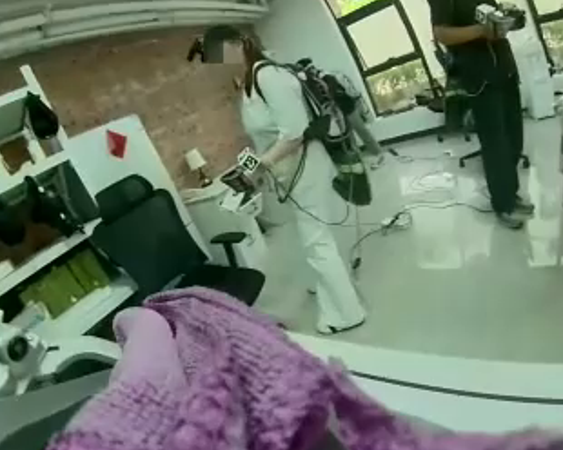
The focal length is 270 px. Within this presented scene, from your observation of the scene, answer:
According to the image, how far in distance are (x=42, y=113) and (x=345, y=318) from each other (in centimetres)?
206.5

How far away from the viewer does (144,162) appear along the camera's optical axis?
170.5 cm

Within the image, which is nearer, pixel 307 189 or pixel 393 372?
pixel 393 372

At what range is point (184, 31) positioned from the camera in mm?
3032

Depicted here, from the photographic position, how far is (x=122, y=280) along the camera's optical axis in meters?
1.622

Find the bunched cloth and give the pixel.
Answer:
[204, 427]

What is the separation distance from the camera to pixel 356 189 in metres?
1.565

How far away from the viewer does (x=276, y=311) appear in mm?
2064

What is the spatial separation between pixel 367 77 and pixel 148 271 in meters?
4.564

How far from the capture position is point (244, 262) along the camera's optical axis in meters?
2.656

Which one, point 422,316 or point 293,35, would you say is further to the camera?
point 293,35

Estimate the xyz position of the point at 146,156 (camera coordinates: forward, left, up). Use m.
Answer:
(1.720, 0.903, 0.490)

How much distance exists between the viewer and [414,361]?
0.378m

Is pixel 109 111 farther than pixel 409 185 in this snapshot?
No

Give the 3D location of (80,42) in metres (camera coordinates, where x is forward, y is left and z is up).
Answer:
(1.907, 1.764, 1.858)

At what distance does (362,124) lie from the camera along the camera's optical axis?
3.649m

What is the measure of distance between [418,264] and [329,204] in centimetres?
89.3

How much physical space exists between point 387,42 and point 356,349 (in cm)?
492.8
